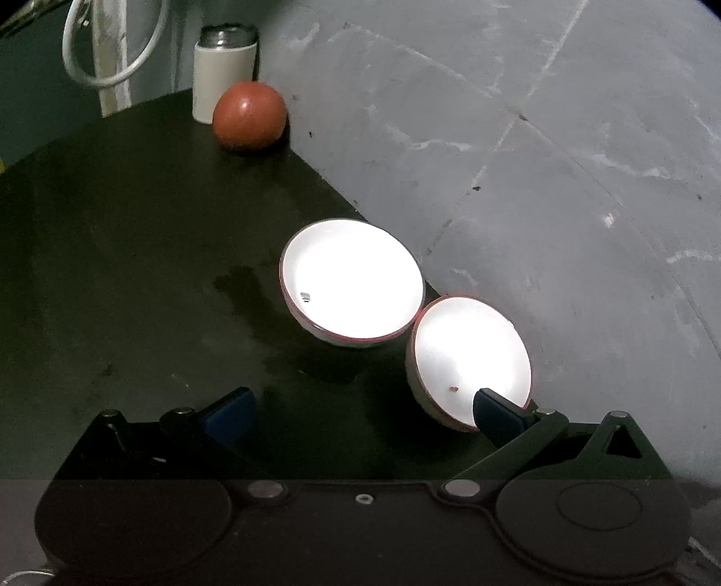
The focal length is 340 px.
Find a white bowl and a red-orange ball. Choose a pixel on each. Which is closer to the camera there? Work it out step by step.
White bowl: at (351, 283), depth ≈ 21.5 cm
Red-orange ball: at (248, 115), depth ≈ 24.6 cm
Depths: 21.5 < 24.6
Closer to the camera: white bowl
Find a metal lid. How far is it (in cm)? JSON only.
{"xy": [226, 35], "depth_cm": 22.7}
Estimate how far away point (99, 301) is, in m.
0.172
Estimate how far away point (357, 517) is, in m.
0.051
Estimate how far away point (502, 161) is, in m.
0.175
